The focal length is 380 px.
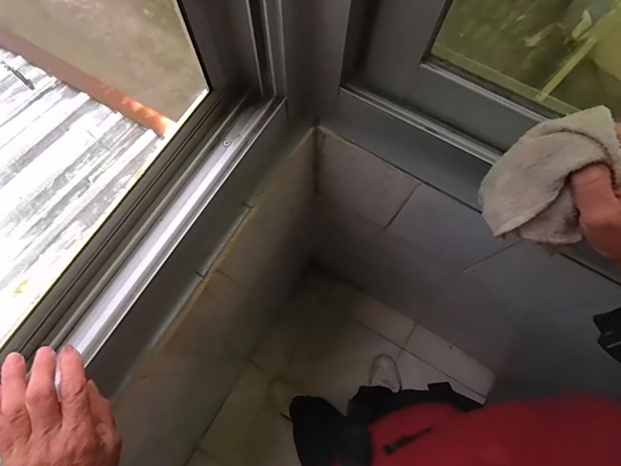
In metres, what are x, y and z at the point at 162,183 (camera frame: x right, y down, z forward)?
(-0.190, -0.064, 0.482)

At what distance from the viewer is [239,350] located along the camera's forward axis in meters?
1.249

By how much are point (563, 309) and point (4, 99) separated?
2760 millimetres

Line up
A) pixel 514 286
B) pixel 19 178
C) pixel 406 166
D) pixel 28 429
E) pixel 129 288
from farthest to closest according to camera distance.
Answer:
1. pixel 19 178
2. pixel 514 286
3. pixel 406 166
4. pixel 129 288
5. pixel 28 429

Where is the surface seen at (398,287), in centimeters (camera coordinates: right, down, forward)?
(30.1, 18.5, 130.1)

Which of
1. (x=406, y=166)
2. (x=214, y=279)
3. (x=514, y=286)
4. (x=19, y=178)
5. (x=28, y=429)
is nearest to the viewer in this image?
(x=28, y=429)

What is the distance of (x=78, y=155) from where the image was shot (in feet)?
6.823

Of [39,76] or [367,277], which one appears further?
[39,76]

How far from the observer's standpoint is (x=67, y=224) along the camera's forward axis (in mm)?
1971

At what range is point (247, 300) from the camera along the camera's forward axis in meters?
1.230

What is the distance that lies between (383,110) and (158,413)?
1118 mm

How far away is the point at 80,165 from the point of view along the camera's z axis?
2.040 meters

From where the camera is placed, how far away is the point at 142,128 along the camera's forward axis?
2198 mm

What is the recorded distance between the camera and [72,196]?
6.485 feet

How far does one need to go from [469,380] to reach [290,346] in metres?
0.606

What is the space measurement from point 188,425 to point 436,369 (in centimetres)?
82.8

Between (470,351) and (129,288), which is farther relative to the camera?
(470,351)

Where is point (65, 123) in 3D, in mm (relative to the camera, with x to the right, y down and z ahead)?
(-1414, -635, 2158)

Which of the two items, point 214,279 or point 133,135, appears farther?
point 133,135

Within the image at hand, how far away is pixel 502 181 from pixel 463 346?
1109 millimetres

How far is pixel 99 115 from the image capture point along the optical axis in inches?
87.20

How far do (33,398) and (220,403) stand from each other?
1.018 metres

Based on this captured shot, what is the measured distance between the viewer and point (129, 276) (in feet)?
1.455
